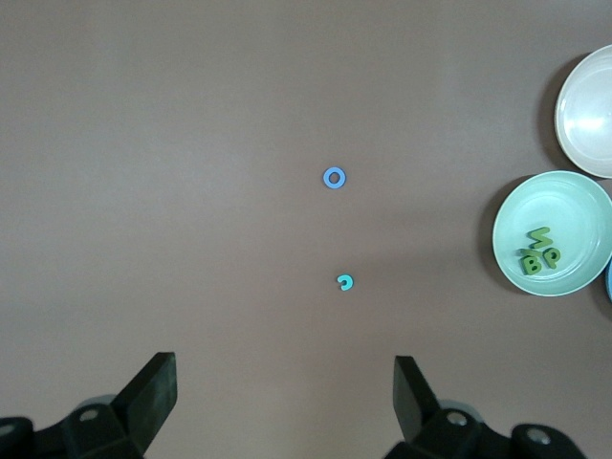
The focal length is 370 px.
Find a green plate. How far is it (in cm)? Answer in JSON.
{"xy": [561, 201], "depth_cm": 59.0}
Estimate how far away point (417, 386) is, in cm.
12.3
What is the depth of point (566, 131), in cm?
57.4
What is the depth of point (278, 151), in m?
0.575
